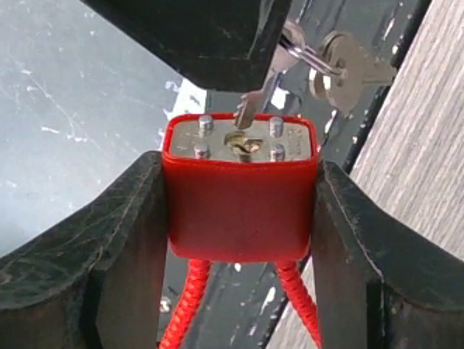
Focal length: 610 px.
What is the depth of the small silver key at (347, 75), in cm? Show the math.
Physical size ≈ 1.3 cm
Edges: (327, 101), (366, 51)
Size in the image = √((366 − 327)² + (101 − 51)²) = 63 px
Distance = focal length × physical size / size in the image = 610 × 1.3 / 63 = 12.6 cm
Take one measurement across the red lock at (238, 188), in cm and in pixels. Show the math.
Physical size ≈ 3.0 cm
Edges: (236, 260), (241, 131)
Size in the image = √((241 − 236)² + (260 − 131)²) = 129 px
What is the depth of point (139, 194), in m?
0.114
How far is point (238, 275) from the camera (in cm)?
39.1
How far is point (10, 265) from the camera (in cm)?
8.3
